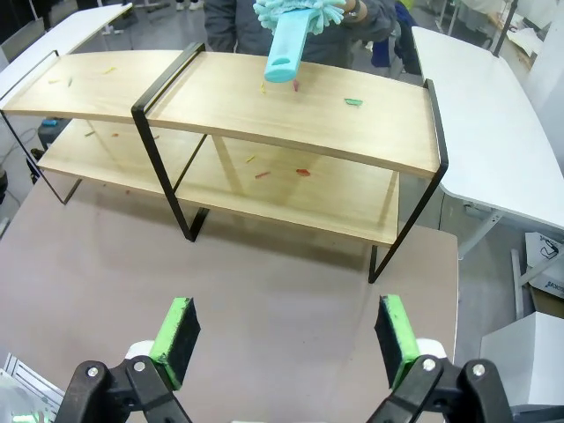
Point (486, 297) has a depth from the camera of 1316 mm.
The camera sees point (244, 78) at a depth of 448 mm.
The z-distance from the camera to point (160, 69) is 470 mm.
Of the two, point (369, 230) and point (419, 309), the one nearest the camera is point (369, 230).
